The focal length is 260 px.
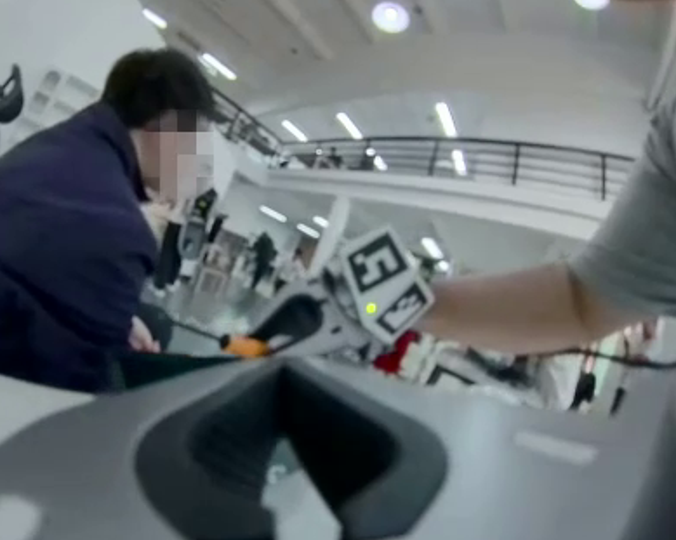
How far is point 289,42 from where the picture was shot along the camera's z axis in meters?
4.961

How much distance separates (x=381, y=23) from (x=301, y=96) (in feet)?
11.274

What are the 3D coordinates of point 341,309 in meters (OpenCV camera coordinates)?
(0.004, 0.041, 0.271)

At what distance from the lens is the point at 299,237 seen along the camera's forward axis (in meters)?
8.546

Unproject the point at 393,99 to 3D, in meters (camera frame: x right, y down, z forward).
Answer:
(1.567, -4.182, 5.770)

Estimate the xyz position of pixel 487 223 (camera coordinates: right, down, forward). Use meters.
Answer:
(2.176, -0.613, 3.622)

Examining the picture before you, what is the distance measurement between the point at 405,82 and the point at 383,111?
200.2 centimetres

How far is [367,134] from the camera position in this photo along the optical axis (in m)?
7.700

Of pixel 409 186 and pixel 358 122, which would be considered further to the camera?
pixel 358 122

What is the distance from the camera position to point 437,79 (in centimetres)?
413.4

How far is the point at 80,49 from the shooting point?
128.5cm

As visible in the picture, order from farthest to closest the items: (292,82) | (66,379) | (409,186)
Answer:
(292,82)
(409,186)
(66,379)

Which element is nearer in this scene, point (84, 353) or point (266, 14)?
point (84, 353)

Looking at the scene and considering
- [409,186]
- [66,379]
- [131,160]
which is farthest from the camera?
[409,186]

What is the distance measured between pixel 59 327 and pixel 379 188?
14.510 feet

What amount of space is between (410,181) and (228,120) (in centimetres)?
406.0

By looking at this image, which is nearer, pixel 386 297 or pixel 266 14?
pixel 386 297

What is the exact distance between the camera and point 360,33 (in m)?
4.549

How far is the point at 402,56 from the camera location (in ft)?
14.618

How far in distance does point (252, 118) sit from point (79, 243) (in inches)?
243.98

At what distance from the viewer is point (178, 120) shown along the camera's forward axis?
331 millimetres

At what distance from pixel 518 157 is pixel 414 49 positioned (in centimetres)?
325.3

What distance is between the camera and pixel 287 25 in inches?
174.10
